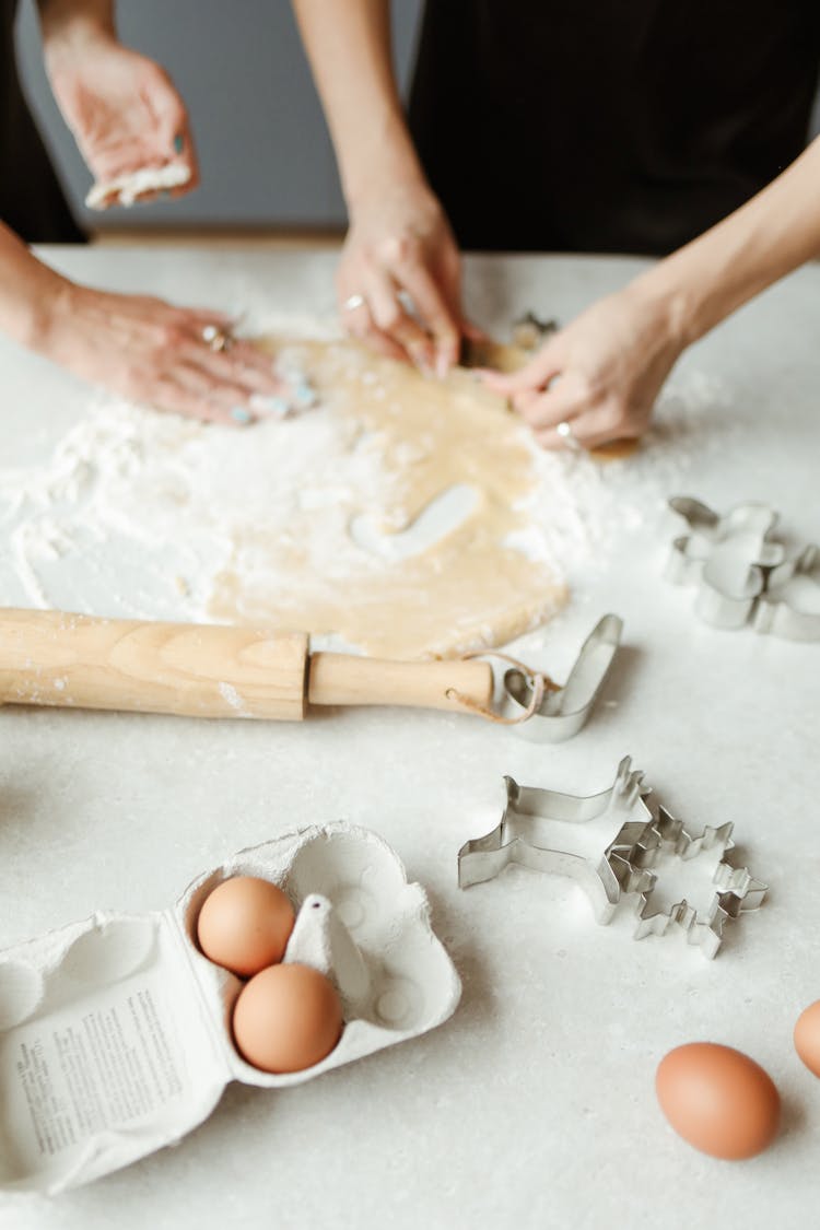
- Give your best guess for how wide the brown egg at pixel (718,1100) is. Report lengths in centimetres. Tell me briefly.
- Just about 4.4 cm.
- which one is more distant the rolled dough or the brown egg at pixel (718,1100)
Tell me briefly.
- The rolled dough, it's more distant.
